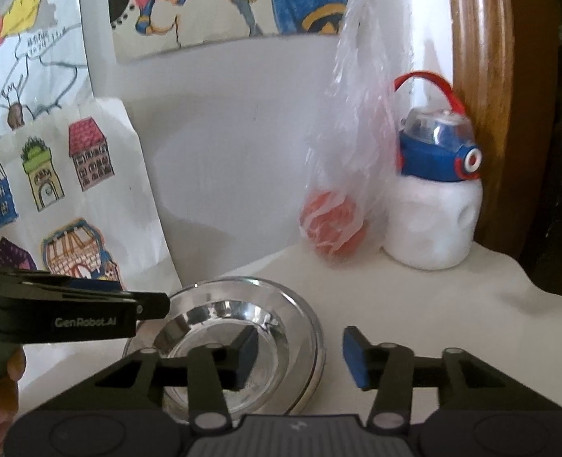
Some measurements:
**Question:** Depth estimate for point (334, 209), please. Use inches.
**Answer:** 11.5

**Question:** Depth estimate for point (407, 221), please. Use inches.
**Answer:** 10.6

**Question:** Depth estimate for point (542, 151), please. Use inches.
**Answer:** 12.6

